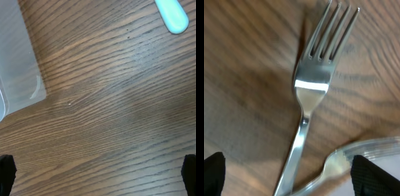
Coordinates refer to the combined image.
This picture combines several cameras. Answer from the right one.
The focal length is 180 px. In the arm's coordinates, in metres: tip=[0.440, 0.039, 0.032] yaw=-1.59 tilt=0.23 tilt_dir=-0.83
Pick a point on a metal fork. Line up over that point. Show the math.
Metal fork: pixel (311, 87)
Where the gripper would land: (279, 128)
Gap right in the image: about 0.022 m
Gap up in the image: about 0.030 m
Image right, in the arm's axes = (cos(yaw), sin(yaw)) = (cos(-1.59), sin(-1.59)) = (-0.019, -1.000)
Image up, in the arm's axes = (-sin(yaw), cos(yaw)) = (1.000, -0.019)
Move = gap right * image right + gap up * image up = 0.022 * (-0.019, -1.000) + 0.030 * (1.000, -0.019) = (0.030, -0.023) m
Goal = tip + move = (0.440, 0.039) + (0.030, -0.023) = (0.470, 0.016) m
Distance to move = sqrt(0.030^2 + (-0.023)^2) = 0.038 m
Lined up to begin with (within 0.02 m)? 0.038 >= 0.02, so no
